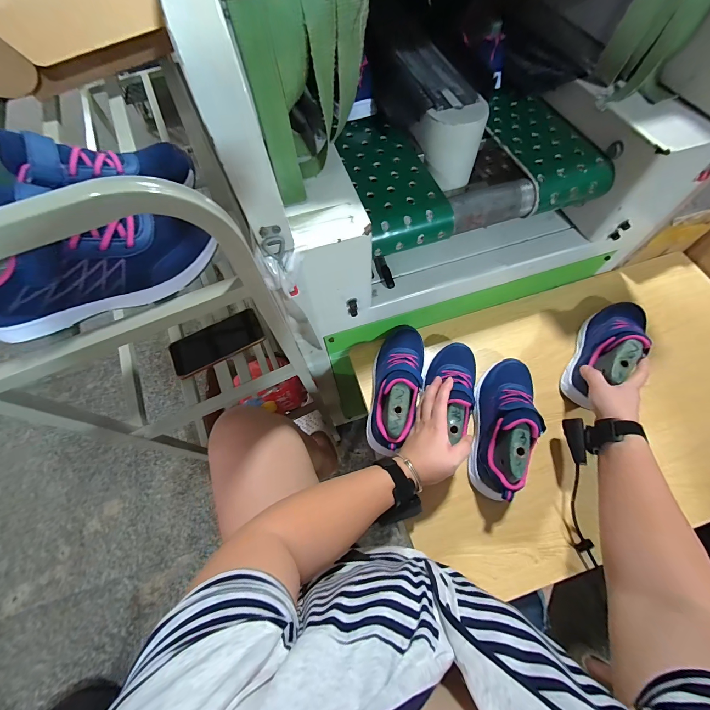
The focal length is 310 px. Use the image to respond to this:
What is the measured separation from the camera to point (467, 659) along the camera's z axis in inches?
8.40

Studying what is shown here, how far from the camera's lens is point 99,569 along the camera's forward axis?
1184 mm

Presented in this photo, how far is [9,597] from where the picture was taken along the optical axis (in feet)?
3.832

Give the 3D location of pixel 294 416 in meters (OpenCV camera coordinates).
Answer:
(-0.169, 0.170, 0.856)

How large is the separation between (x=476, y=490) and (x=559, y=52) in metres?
0.779

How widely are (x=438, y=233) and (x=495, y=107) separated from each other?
31.4cm

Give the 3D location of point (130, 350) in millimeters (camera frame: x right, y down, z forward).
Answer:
(-408, -8, 558)

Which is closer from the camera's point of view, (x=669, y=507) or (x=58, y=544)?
(x=669, y=507)

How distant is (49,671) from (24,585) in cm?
31.4

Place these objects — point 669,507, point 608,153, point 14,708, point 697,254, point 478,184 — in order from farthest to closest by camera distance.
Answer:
1. point 14,708
2. point 697,254
3. point 478,184
4. point 608,153
5. point 669,507

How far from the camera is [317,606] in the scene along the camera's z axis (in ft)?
0.812

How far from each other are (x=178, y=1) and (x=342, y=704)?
1.520 feet

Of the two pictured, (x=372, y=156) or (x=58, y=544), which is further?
(x=58, y=544)

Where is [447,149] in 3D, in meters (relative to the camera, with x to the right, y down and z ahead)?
(0.152, -0.339, 0.507)

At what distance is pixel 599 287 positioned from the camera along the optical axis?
0.712 metres

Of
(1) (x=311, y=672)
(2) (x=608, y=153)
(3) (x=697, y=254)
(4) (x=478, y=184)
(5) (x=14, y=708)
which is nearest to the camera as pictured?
(1) (x=311, y=672)

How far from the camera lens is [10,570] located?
1205 millimetres

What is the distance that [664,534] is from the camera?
0.357 metres

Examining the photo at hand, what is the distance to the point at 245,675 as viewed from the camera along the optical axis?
16.8 cm

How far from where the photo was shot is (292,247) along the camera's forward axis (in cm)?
36.8

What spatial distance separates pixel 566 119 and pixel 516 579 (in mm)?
761

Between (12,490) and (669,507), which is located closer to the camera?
(669,507)

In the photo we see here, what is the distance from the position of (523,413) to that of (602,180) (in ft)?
1.281
